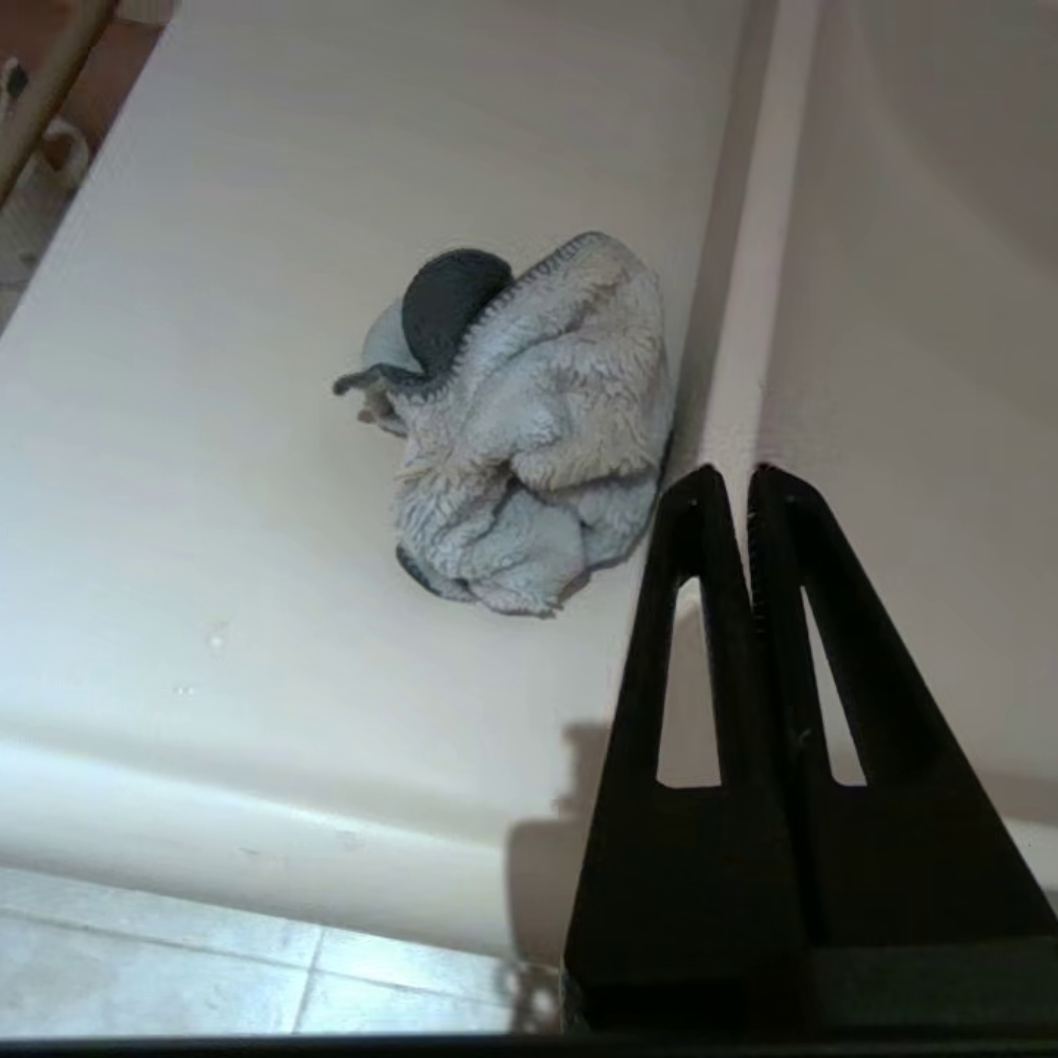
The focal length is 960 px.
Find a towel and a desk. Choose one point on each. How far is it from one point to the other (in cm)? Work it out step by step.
Towel: pixel (528, 428), depth ≈ 24.6 cm
Desk: pixel (199, 222), depth ≈ 33.5 cm
Difference in the image plane ≈ 15.2 cm
Depth difference = 33.5 - 24.6 = 8.9 cm
Straight-line distance = √(difference in the image plane² + depth difference²) = √(15.2² + 8.9²) = 17.6 cm
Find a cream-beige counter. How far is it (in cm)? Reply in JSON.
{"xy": [199, 440], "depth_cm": 30.4}
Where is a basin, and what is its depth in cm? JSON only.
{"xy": [1036, 366], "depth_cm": 42.0}
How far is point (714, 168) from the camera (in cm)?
38.2
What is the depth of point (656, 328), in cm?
26.8
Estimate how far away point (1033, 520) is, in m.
0.389
